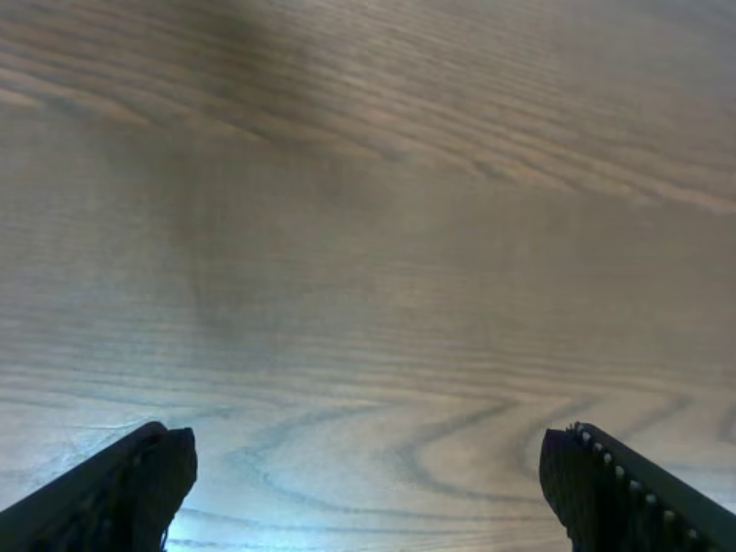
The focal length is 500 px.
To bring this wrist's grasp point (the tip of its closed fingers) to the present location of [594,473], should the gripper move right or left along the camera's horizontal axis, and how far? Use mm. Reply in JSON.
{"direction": "right", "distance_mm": 38}

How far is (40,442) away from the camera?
0.290 m

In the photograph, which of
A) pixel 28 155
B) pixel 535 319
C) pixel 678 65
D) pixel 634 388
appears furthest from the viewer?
pixel 678 65

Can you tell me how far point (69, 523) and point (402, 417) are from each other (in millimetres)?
316

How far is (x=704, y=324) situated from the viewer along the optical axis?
0.472m

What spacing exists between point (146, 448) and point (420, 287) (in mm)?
304

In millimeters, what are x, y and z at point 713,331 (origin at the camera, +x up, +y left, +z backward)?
(-54, -334, -474)

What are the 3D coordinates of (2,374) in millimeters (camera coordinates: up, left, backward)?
(-57, 211, -286)

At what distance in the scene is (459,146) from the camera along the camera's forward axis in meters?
0.400

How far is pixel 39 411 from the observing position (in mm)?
291

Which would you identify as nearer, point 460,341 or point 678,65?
point 460,341

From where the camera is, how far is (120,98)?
0.320 meters

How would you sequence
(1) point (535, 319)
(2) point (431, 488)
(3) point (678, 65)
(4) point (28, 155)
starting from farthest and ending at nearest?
1. (3) point (678, 65)
2. (1) point (535, 319)
3. (2) point (431, 488)
4. (4) point (28, 155)

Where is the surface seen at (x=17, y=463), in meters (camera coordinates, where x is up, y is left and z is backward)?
(-0.108, 0.202, -0.285)

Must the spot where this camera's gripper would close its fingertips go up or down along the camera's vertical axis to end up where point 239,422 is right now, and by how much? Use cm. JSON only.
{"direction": "down", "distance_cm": 6.2}

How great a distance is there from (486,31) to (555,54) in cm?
7.1

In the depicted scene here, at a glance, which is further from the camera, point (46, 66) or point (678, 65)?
point (678, 65)

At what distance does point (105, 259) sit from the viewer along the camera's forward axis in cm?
30.9

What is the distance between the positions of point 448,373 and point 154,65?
0.299 metres

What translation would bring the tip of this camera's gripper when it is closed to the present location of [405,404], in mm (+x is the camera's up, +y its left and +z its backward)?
(-60, -28, -271)

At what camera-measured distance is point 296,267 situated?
348mm

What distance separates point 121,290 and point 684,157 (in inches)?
20.03

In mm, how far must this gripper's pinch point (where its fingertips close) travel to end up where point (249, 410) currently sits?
253

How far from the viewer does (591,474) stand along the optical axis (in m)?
0.084

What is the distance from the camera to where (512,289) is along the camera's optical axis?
40.5 centimetres

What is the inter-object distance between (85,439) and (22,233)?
0.128 meters
